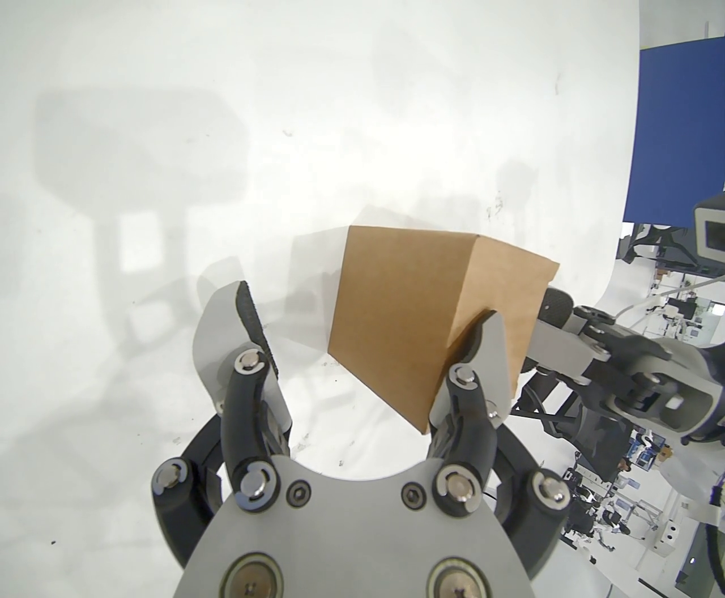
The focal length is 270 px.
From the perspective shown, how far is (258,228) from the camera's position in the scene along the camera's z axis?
12.3 centimetres

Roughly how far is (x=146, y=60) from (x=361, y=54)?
0.094 meters

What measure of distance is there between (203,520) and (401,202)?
170 millimetres

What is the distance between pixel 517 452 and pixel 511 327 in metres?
0.066

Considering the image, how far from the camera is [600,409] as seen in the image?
144mm

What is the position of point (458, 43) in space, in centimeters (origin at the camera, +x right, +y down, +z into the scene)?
(6.5, -16.1, 15.6)

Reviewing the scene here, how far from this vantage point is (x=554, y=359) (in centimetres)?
14.5

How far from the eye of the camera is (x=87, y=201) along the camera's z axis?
0.087 meters

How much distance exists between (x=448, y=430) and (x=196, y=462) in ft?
0.247

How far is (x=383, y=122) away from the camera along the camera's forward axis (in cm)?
14.3

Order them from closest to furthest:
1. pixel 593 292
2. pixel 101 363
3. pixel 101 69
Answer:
pixel 101 69, pixel 101 363, pixel 593 292

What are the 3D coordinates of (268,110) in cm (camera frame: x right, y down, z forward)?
(-3.6, -8.3, 11.1)

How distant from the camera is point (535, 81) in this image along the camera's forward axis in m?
0.208

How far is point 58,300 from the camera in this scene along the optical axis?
90 millimetres

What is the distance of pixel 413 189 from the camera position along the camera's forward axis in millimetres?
169

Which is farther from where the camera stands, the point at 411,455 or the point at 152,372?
the point at 411,455

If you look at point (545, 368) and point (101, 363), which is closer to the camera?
point (101, 363)

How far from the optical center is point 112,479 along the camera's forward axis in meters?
0.117

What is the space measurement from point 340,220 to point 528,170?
0.203 metres

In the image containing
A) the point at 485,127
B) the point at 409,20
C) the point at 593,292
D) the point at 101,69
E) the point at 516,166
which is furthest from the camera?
the point at 593,292

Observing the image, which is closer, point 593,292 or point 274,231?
point 274,231

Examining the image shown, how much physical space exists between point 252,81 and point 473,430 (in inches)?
5.82

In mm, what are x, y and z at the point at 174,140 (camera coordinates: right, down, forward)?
(-66, -62, 97)
